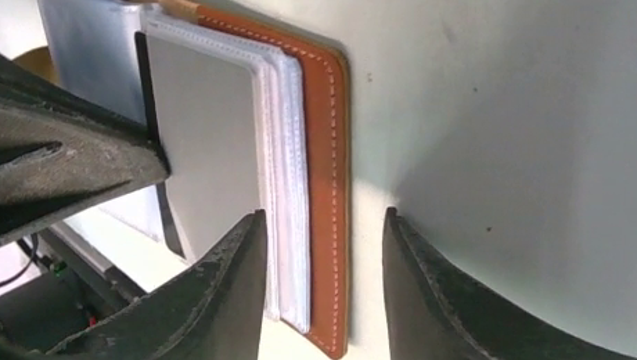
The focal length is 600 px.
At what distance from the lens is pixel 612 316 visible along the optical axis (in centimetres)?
11.2

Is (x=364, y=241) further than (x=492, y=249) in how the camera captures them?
Yes

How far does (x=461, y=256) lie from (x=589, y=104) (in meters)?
0.051

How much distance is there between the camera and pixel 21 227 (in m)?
0.208

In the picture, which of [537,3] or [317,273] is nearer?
[537,3]

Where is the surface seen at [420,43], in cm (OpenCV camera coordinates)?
(2.1, -2.8, 12.0)

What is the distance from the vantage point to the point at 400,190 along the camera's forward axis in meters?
0.144

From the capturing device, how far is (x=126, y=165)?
8.04 inches

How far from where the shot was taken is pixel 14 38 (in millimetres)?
360

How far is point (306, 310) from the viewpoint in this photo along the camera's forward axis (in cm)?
18.9

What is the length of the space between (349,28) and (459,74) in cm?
3.1

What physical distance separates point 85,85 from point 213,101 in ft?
0.279

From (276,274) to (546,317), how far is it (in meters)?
0.087

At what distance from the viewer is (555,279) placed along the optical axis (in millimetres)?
119

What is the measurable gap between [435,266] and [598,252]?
0.031 m

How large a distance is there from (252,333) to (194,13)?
0.096 metres

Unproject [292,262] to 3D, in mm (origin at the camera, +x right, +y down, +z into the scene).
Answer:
(-8, 25, 181)

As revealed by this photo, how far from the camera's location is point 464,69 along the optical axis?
115mm

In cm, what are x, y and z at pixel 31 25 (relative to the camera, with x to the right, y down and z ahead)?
(-15.6, -8.4, 32.3)

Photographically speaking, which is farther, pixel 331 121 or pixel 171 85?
pixel 171 85

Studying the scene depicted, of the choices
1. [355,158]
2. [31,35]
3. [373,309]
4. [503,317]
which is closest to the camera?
[503,317]

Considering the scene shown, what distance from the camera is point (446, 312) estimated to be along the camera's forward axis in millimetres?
87

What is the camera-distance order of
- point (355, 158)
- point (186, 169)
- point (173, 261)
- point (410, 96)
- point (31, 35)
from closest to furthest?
point (410, 96), point (355, 158), point (186, 169), point (173, 261), point (31, 35)
